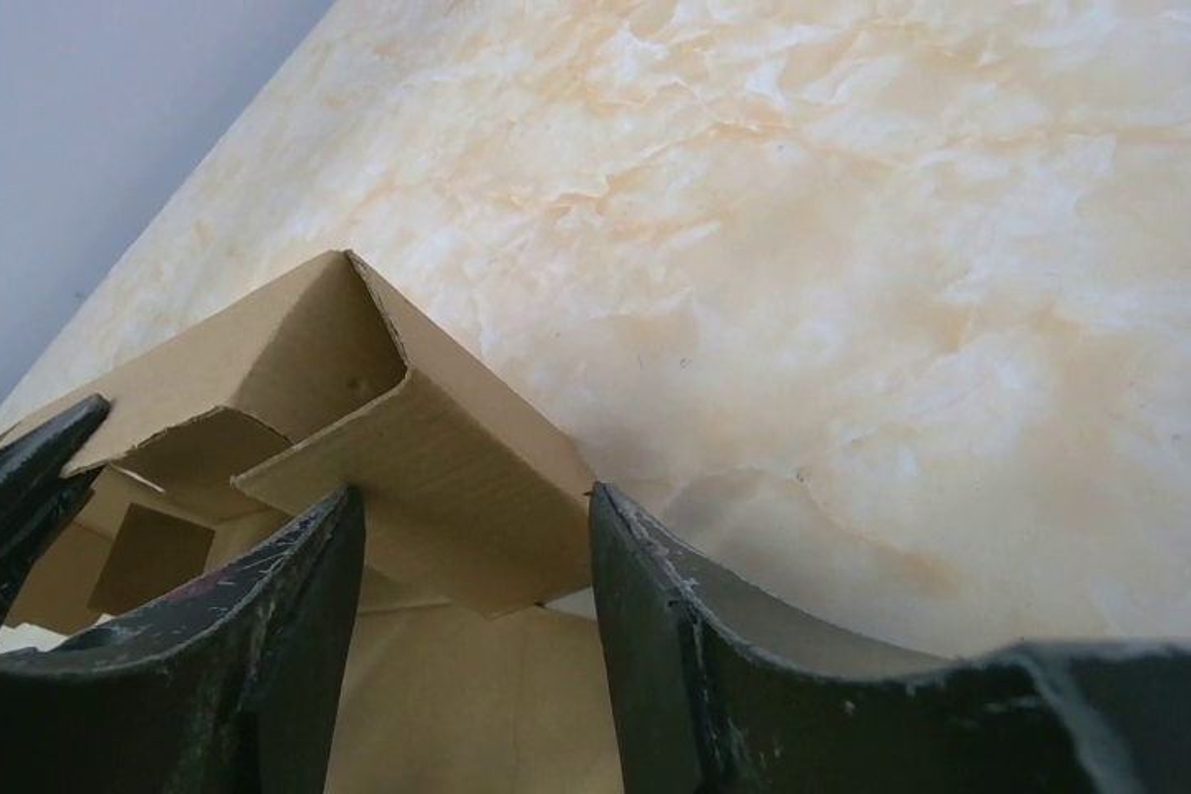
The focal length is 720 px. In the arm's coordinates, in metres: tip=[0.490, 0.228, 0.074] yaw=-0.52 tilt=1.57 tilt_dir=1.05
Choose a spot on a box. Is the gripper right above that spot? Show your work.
Box: at (311, 392)
Spot straight below the gripper: (476, 500)
Gap right in the picture ≈ -0.018 m
Gap up in the picture ≈ 0.016 m
Picture right, in the arm's axes = (cos(yaw), sin(yaw)) = (cos(-0.52), sin(-0.52)) = (0.868, -0.497)
Picture up, in the arm's axes = (-sin(yaw), cos(yaw)) = (0.497, 0.868)
Move = gap right × picture right + gap up × picture up = -0.018 × (0.868, -0.497) + 0.016 × (0.497, 0.868) = (-0.008, 0.023) m
Target = tip + move = (0.490, 0.228) + (-0.008, 0.023) = (0.482, 0.251) m
Distance to move = √((-0.008)² + 0.023²) = 0.024 m
Lined up (within 0.02 m)? 0.024 ≥ 0.02, so no
